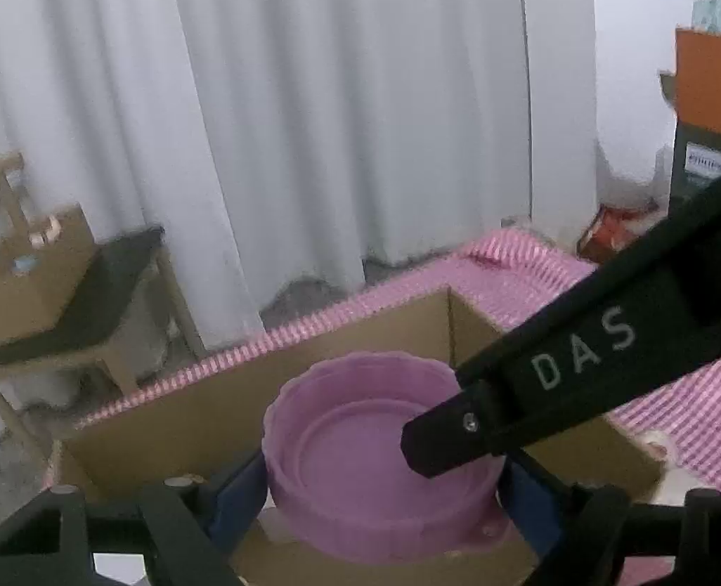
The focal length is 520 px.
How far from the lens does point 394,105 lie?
135.3cm

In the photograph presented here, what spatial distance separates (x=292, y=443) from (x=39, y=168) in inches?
49.55

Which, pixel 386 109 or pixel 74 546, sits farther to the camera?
pixel 386 109

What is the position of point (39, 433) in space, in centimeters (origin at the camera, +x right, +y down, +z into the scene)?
(-93.8, 38.4, 127.1)

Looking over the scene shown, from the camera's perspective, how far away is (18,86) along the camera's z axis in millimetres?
977

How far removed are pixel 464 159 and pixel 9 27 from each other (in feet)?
4.237

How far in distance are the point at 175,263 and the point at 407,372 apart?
1.222 metres

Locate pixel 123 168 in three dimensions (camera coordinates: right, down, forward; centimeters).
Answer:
(-59.8, -32.2, 119.9)

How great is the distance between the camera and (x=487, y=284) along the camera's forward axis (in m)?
0.593

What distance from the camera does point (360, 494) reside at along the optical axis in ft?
0.435

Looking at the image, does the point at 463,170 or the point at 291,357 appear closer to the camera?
the point at 291,357

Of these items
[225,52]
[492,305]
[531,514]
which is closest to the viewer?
[531,514]

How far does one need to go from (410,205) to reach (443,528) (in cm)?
143.0

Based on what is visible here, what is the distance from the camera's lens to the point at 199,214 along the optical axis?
4.061 ft

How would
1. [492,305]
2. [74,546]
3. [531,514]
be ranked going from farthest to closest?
1. [492,305]
2. [531,514]
3. [74,546]

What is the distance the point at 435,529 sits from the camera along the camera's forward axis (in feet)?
0.368

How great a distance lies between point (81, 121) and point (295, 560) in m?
1.163

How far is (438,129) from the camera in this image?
1419 mm

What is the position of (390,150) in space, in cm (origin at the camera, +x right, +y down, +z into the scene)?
(7.9, -39.2, 140.1)

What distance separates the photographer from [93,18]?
100.4 centimetres

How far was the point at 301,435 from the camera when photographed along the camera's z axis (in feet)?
0.493

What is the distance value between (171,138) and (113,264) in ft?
1.112
